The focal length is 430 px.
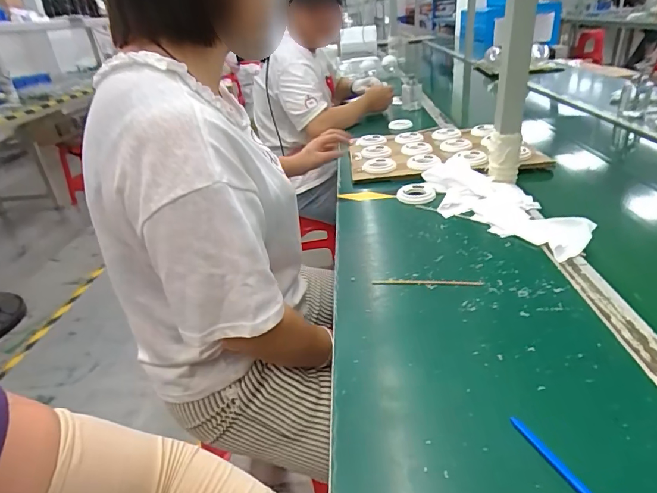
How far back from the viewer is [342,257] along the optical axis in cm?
68.6

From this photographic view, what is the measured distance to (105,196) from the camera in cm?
48.2

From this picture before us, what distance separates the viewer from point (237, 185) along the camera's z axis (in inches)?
19.28

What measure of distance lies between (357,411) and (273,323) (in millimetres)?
165

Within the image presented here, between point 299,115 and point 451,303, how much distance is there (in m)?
1.052

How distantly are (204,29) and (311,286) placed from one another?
2.046 ft

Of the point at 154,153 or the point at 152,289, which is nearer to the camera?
the point at 154,153

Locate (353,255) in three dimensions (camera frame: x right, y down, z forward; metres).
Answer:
(0.040, 0.014, 0.687)

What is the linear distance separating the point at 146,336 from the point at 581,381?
0.550m

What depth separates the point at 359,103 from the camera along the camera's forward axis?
1557mm

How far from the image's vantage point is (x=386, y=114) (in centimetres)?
169.0

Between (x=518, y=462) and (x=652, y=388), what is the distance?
0.164 m

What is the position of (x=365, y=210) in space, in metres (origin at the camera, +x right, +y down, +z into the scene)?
(0.073, -0.070, 0.838)

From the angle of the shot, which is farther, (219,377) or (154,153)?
(219,377)

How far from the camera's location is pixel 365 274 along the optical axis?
62.9cm

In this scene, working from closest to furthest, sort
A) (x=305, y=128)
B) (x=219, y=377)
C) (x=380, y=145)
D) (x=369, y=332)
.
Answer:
(x=369, y=332), (x=219, y=377), (x=380, y=145), (x=305, y=128)

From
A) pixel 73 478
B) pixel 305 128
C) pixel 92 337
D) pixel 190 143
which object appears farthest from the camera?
pixel 92 337

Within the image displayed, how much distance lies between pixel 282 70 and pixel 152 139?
1042 mm

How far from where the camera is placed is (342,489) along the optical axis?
1.106 ft

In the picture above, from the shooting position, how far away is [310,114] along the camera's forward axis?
4.552ft

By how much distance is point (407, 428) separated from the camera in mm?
386

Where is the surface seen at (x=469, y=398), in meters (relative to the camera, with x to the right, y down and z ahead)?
(0.136, 0.146, 0.414)

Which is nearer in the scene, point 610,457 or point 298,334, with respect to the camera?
point 610,457
